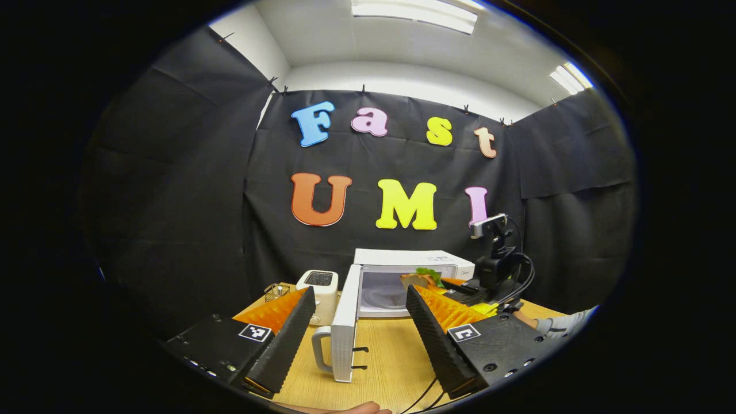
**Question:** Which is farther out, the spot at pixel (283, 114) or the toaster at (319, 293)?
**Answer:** The spot at pixel (283, 114).

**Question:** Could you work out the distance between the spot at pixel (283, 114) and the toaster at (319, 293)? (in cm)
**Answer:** 110.6 cm.

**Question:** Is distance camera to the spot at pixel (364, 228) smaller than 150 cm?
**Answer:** Yes.

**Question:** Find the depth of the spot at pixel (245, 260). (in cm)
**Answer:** 77.7 cm.

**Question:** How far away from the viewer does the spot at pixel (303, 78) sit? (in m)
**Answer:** 1.002 m.

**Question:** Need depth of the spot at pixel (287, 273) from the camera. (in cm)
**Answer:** 84.0 cm.

